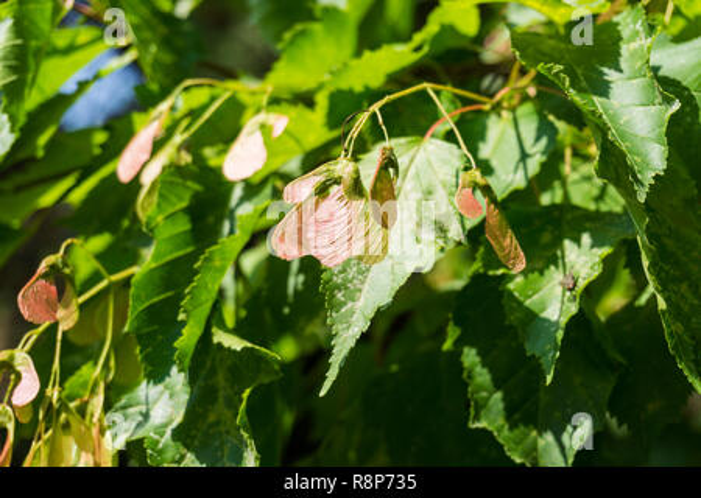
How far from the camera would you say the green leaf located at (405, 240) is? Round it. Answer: 28 centimetres.
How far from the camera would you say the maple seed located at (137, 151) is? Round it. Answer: 32 centimetres.
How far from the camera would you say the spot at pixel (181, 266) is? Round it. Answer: 32 centimetres.
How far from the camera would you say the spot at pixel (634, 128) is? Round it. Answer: 27 centimetres.
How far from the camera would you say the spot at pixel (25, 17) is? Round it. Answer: 34 centimetres.
